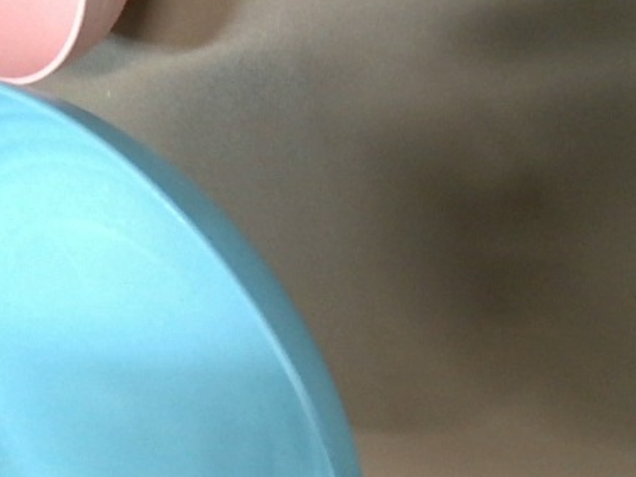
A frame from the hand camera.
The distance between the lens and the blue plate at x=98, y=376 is 8 inches.
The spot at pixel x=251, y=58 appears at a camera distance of 12 inches.
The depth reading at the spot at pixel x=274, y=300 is 6 inches.
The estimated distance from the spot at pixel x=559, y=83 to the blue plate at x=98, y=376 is 8 inches.
